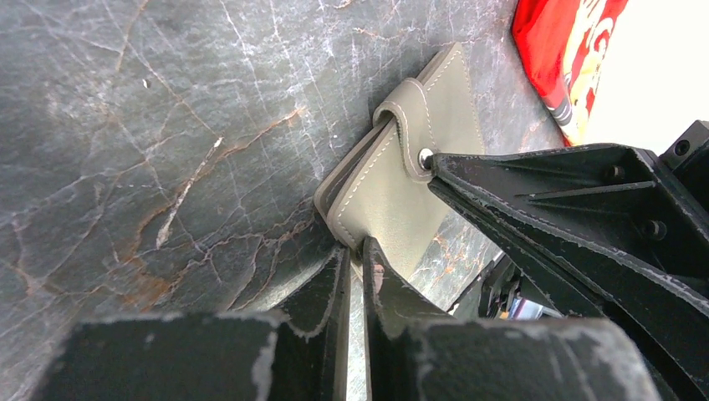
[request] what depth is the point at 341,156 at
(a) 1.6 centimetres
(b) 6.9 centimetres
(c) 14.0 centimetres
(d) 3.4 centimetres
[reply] (c) 14.0 centimetres
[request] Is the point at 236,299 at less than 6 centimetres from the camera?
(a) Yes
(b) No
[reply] (b) No
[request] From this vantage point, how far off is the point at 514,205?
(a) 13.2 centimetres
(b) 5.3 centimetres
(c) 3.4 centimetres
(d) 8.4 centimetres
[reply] (a) 13.2 centimetres
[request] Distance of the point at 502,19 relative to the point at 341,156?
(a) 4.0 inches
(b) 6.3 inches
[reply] (b) 6.3 inches
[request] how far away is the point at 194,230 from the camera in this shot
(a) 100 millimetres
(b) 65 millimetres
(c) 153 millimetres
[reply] (a) 100 millimetres
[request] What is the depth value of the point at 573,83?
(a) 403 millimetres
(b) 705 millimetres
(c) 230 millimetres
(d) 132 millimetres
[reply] (a) 403 millimetres
